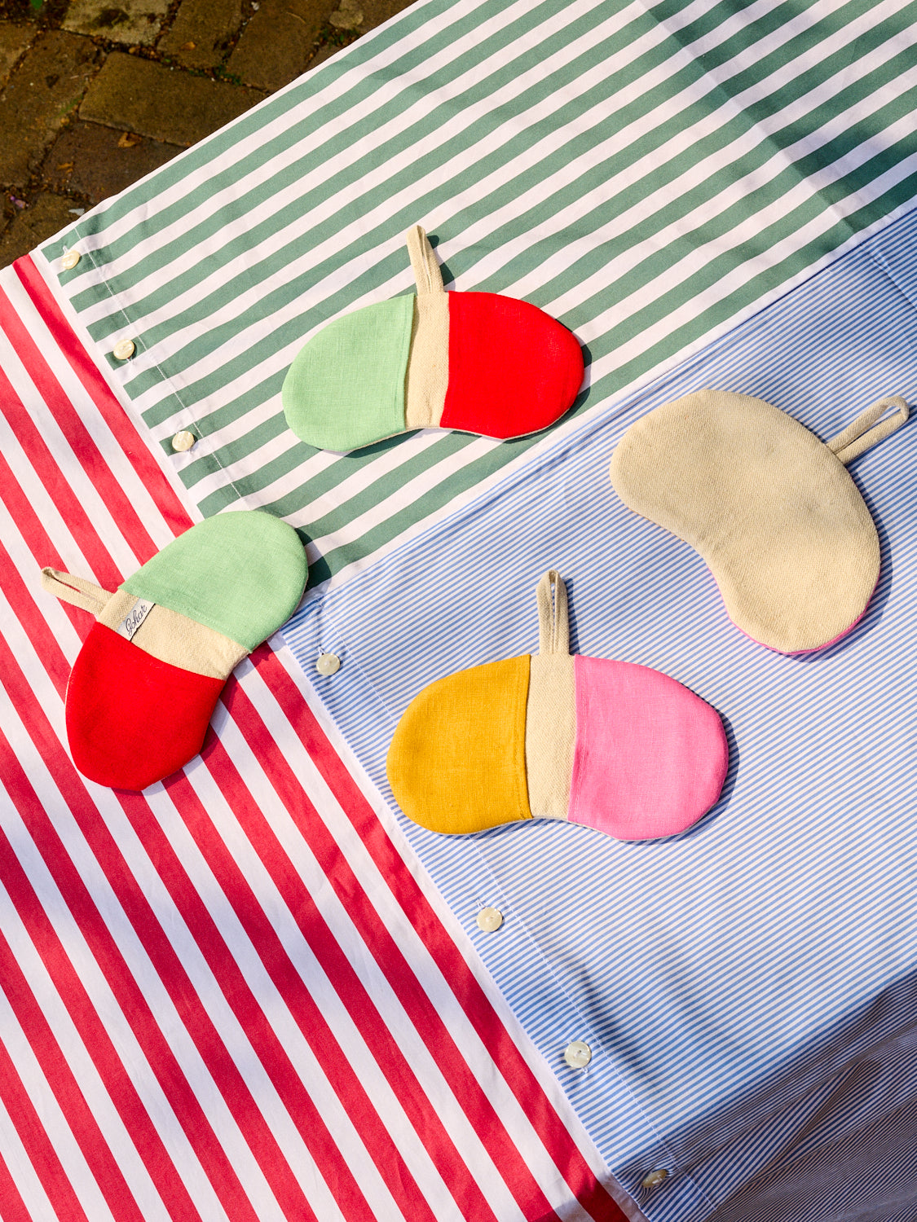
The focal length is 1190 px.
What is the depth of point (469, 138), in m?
0.80
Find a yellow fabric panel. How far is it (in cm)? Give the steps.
Pixel: (465, 750)
Edges: (434, 831), (498, 662)
Apparent size = √((498 − 434)² + (831 − 662)²) = 181 px
Real size ≈ 10.6 cm
Depth = focal length × real size / apparent size = 1190 × 10.6 / 181 = 69.7 cm
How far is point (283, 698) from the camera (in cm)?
74.1
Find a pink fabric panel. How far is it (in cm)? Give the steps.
Pixel: (643, 752)
Edges: (614, 664), (667, 835)
Apparent size = √((667 − 614)² + (835 − 664)²) = 179 px
Real size ≈ 10.3 cm
Depth = focal length × real size / apparent size = 1190 × 10.3 / 179 = 68.5 cm
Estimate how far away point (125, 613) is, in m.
0.73
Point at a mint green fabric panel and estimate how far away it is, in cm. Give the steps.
Pixel: (229, 576)
Edges: (124, 583), (307, 571)
Apparent size = √((307 − 124)² + (583 − 571)²) = 183 px
Real size ≈ 11.3 cm
Depth = focal length × real size / apparent size = 1190 × 11.3 / 183 = 73.5 cm
